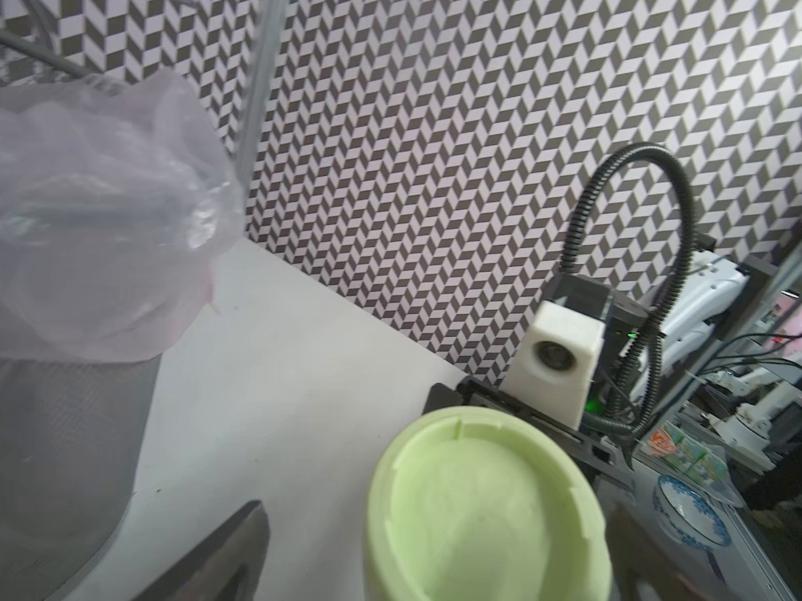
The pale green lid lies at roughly 4.2 inches from the camera.
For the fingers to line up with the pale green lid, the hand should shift 0.8 inches to the right.
